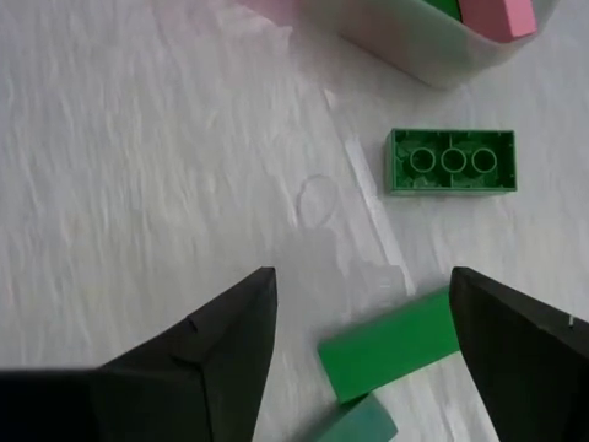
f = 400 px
In camera coordinates, the long green block at (393, 344) has a depth of 0.199m.
Of the spot at pixel (446, 415) and the spot at pixel (169, 391), the more remote from the camera is the spot at pixel (446, 415).
The long green block at (393, 344) and the spot at pixel (101, 172) are 0.184m apart.
